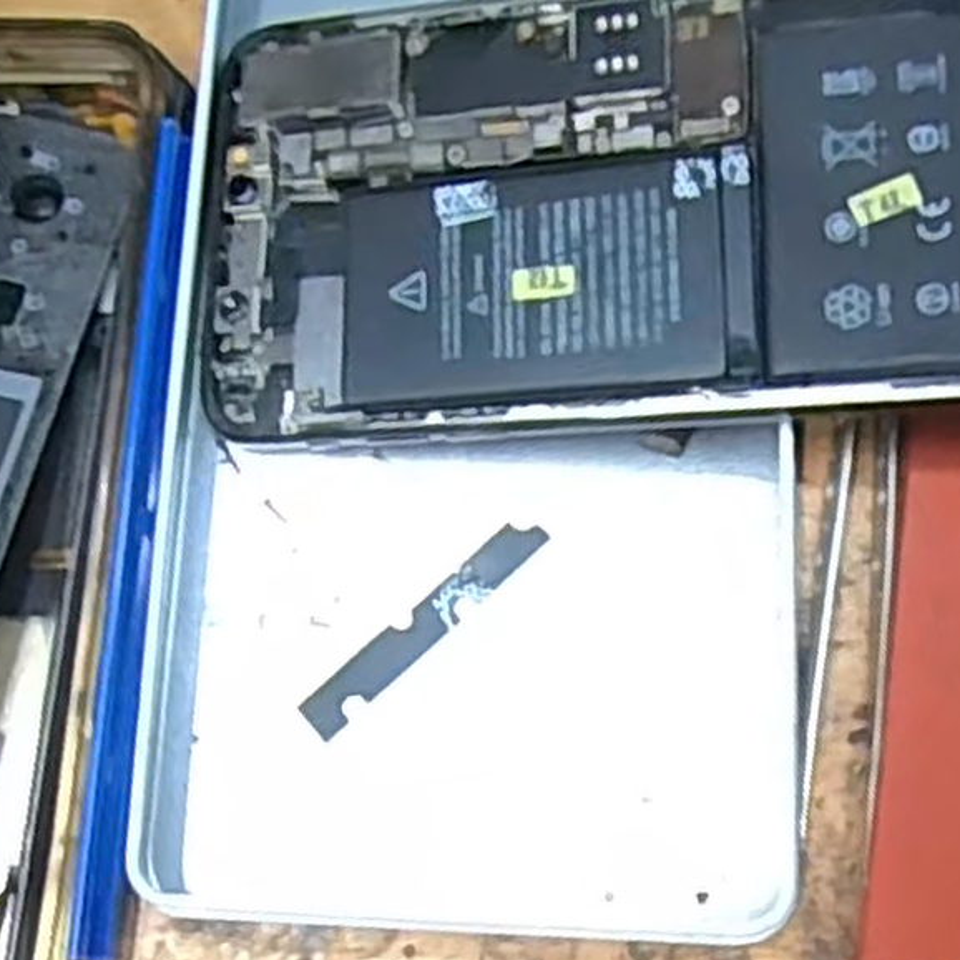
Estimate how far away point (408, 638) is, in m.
0.208
